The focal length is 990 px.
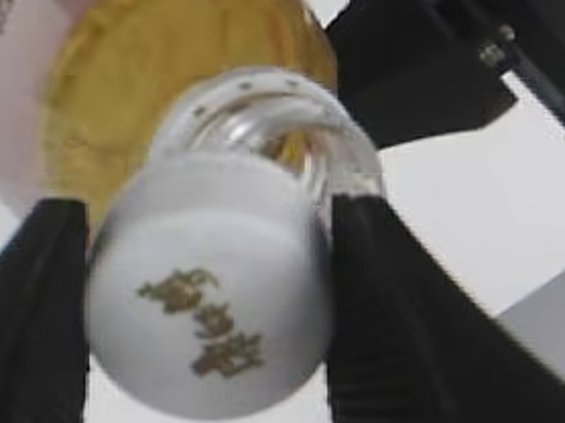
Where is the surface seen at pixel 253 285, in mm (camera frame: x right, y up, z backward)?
(-3, -8, -112)

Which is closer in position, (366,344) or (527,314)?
(366,344)

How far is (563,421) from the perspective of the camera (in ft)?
0.259

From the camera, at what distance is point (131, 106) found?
15.7cm

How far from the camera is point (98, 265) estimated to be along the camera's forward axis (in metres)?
0.112

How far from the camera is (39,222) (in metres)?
0.111

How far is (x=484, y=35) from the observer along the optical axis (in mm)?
229

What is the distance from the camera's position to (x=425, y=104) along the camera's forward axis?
24.3 cm

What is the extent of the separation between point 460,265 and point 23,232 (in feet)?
1.396

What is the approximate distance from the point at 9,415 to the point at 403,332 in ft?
0.113

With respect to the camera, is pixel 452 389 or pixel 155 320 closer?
pixel 452 389

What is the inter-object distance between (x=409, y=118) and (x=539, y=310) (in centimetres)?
36.9

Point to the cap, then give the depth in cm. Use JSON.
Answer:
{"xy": [208, 318], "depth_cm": 11.4}

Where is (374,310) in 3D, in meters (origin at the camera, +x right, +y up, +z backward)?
(0.009, -0.009, -0.101)

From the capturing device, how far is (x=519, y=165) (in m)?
0.523

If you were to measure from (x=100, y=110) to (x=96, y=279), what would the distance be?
5.2cm

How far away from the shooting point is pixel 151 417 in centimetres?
43.0

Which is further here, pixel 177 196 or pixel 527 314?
pixel 527 314
